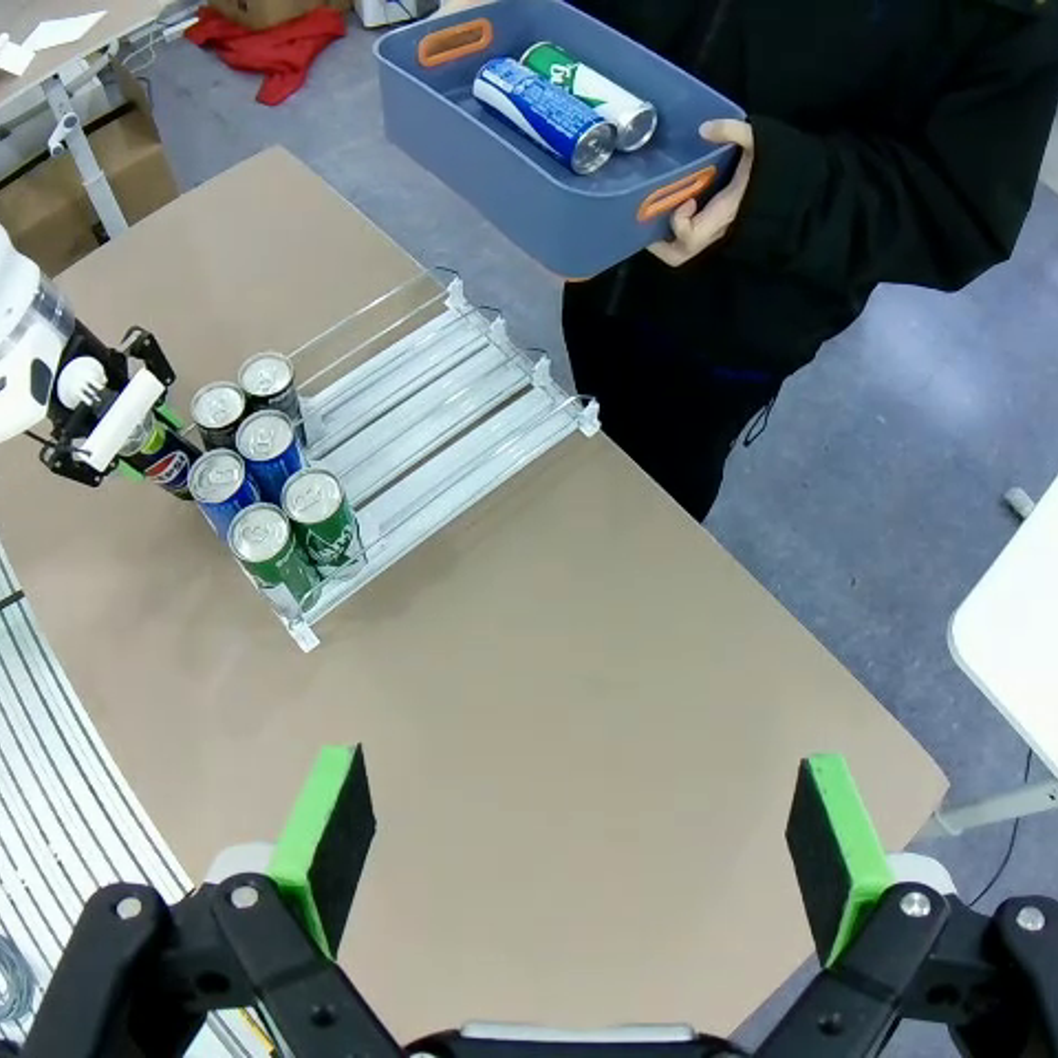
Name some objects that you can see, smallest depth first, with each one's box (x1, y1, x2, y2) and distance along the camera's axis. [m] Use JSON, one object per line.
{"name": "blue soda can", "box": [472, 57, 617, 174], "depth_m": 0.570}
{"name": "green soda can", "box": [520, 42, 657, 152], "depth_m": 0.571}
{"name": "green soda can", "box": [227, 503, 320, 611], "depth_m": 0.603}
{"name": "green soda can", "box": [282, 467, 364, 577], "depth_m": 0.616}
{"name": "blue soda can", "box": [190, 450, 260, 540], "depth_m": 0.618}
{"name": "blue soda can", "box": [236, 410, 306, 505], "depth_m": 0.637}
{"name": "metal can rack", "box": [271, 271, 600, 652], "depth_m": 0.821}
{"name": "red cloth", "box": [185, 7, 346, 106], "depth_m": 2.360}

